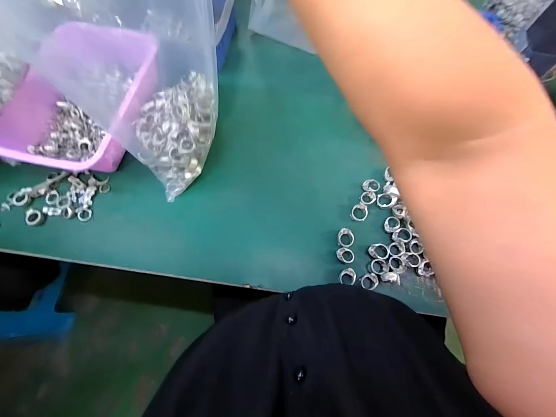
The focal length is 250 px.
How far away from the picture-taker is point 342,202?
1.474 feet

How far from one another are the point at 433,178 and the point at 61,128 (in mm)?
630

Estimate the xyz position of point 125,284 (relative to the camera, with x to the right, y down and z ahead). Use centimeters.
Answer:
(-68.3, 33.9, 110.7)

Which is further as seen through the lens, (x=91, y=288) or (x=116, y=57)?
(x=91, y=288)

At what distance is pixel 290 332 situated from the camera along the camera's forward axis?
23.2 cm

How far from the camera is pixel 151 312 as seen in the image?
3.702ft

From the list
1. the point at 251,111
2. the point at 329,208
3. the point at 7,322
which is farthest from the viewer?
the point at 7,322

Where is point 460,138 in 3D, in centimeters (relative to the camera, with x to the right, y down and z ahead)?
(10.4, -4.0, 14.1)

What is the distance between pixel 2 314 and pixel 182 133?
3.194 feet

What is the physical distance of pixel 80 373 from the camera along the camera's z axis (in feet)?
3.316

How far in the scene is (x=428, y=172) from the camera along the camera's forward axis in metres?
0.160

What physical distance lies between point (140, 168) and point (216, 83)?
225 mm

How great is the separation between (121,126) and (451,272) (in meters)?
0.484

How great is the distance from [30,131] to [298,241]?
0.534 metres

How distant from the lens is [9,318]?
83.2cm

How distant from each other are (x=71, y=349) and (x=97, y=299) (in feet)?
0.685

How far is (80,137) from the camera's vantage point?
462 millimetres

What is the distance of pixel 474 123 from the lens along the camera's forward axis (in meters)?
0.135

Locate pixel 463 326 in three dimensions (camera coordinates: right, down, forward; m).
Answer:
(0.112, 0.071, 0.150)

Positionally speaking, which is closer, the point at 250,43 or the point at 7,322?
the point at 250,43

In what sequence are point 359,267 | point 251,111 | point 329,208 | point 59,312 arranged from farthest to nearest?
1. point 59,312
2. point 251,111
3. point 329,208
4. point 359,267

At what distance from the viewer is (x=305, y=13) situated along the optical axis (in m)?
0.173

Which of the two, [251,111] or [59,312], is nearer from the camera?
[251,111]
